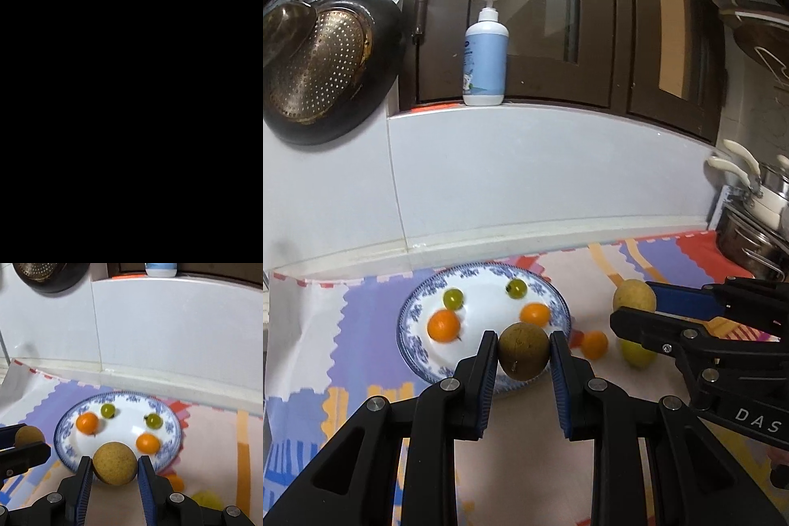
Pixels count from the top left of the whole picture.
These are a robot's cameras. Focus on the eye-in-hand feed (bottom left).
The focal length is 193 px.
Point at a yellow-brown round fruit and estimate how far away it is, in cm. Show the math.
Position in the image: (115, 463)
Opposite edges: (92, 464), (137, 464)
Apparent size = 137 − 92 = 45 px
Actual size ≈ 2.6 cm
Depth = focal length × actual size ÷ apparent size = 193 × 2.6 ÷ 45 = 11.2 cm
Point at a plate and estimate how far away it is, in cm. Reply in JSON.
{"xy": [170, 444], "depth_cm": 28.9}
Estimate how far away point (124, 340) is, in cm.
37.1
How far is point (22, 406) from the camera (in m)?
0.43
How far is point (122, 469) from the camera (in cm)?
10.2
